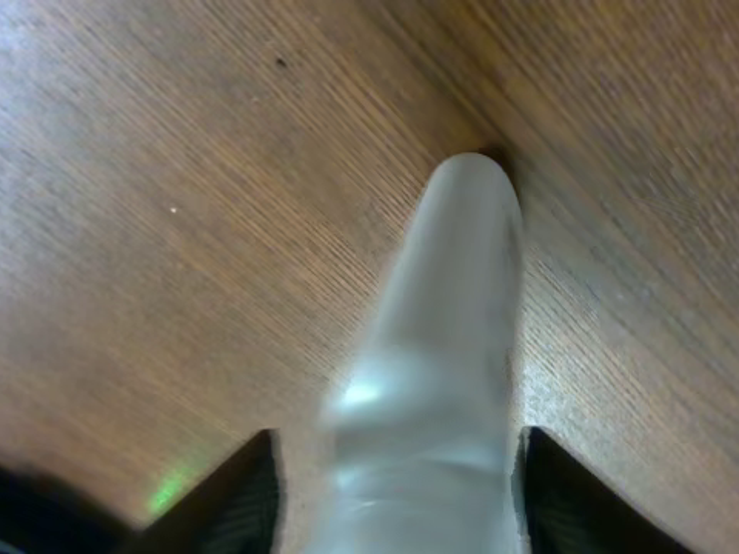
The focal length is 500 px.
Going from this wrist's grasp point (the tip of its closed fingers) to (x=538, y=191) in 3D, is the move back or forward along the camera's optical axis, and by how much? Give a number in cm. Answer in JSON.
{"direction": "forward", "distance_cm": 5.5}

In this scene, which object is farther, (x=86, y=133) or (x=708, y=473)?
(x=708, y=473)

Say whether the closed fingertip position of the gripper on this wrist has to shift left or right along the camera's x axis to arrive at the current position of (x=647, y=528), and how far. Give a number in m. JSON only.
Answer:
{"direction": "right", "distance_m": 0.027}

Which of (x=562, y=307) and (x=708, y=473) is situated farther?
(x=708, y=473)

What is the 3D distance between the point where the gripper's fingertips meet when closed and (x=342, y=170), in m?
0.093

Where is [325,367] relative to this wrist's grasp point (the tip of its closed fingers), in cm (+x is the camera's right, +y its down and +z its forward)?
(-2.4, 0.3, 11.1)

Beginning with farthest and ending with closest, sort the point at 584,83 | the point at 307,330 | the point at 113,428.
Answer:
the point at 113,428 → the point at 307,330 → the point at 584,83

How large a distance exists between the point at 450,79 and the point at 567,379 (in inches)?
4.75

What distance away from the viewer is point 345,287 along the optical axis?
0.599 ft

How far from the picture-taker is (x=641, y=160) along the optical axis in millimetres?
141

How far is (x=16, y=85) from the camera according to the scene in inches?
6.39

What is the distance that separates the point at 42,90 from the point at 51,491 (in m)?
0.243

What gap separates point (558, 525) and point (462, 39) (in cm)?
11.7

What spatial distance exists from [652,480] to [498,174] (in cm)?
16.4

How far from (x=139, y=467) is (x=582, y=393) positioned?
22.7 centimetres

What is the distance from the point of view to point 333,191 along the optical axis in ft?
0.533

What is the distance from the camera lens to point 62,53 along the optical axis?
6.06 inches

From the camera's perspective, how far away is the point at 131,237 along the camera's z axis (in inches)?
7.37

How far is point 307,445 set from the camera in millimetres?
237

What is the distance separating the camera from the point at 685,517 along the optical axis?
223 mm

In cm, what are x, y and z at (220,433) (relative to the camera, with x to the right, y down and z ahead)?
(-7.0, 7.4, 24.3)

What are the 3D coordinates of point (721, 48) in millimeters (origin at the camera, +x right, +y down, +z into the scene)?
(91, -59, 122)

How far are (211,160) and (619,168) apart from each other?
127 millimetres

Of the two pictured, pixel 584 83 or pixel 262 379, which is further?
pixel 262 379

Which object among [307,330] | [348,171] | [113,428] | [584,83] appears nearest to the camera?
[584,83]

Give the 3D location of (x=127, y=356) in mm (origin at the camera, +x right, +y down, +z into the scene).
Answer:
(-105, 34, 224)

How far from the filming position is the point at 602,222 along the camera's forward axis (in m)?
0.153
